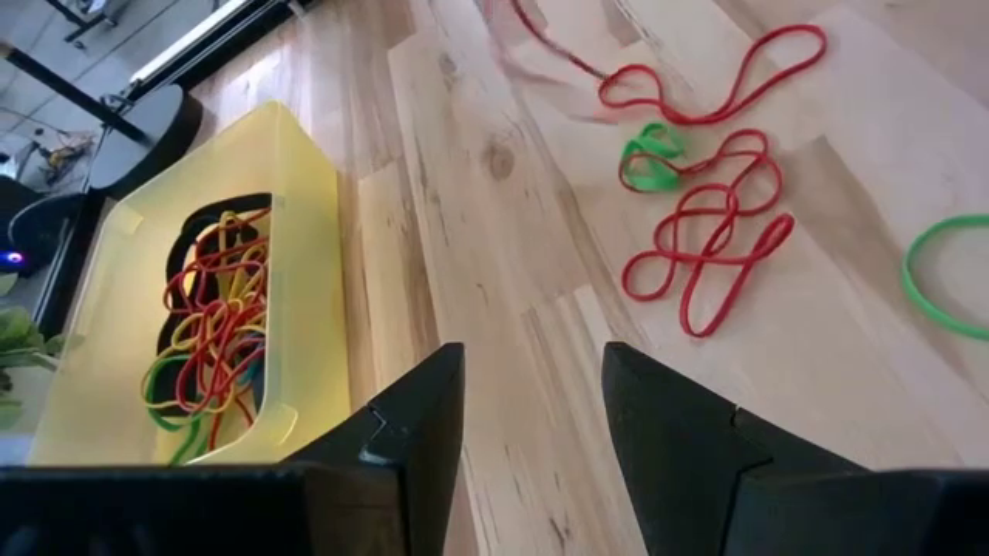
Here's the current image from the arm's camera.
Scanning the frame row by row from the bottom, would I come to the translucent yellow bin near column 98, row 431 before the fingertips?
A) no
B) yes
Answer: B
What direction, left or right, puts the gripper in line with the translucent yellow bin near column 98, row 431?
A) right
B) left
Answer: B
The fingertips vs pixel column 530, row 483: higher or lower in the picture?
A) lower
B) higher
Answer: B
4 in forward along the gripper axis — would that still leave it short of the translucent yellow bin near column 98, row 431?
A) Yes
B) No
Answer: A
